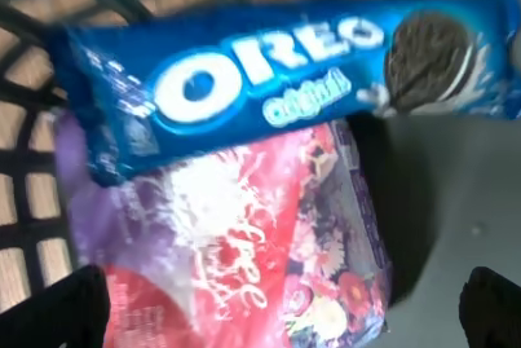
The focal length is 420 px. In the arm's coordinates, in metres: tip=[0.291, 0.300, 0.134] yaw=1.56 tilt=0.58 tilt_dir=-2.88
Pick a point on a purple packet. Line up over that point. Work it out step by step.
Purple packet: at (241, 246)
Spot straight below the gripper: (308, 248)
Gap right in the image ≈ -0.025 m
Gap up in the image ≈ 0.000 m
Image right, in the arm's axes = (cos(yaw), sin(yaw)) = (cos(1.56), sin(1.56)) = (0.011, 1.000)
Image up, in the arm's axes = (-sin(yaw), cos(yaw)) = (-1.000, 0.011)
Move = gap right × image right + gap up × image up = -0.025 × (0.011, 1.000) + 0.000 × (-1.000, 0.011) = (0.000, -0.025) m
New position = tip + move = (0.291, 0.300) + (0.000, -0.025) = (0.291, 0.275) m
Distance to move = √(0.000² + (-0.025)²) = 0.025 m
Lined up already (within 0.02 m)? 0.025 ≥ 0.02, so no
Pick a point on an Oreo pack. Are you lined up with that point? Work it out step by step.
Oreo pack: at (292, 71)
Spot straight below the gripper: (308, 248)
Gap right in the image ≈ -0.004 m
Gap up in the image ≈ 0.063 m
Image right, in the arm's axes = (cos(yaw), sin(yaw)) = (cos(1.56), sin(1.56)) = (0.011, 1.000)
Image up, in the arm's axes = (-sin(yaw), cos(yaw)) = (-1.000, 0.011)
Move = gap right × image right + gap up × image up = -0.004 × (0.011, 1.000) + 0.063 × (-1.000, 0.011) = (-0.063, -0.003) m
New position = tip + move = (0.291, 0.300) + (-0.063, -0.003) = (0.228, 0.297) m
Distance to move = √((-0.063)² + (-0.003)²) = 0.063 m
Lined up (within 0.02 m)? 0.063 ≥ 0.02, so no
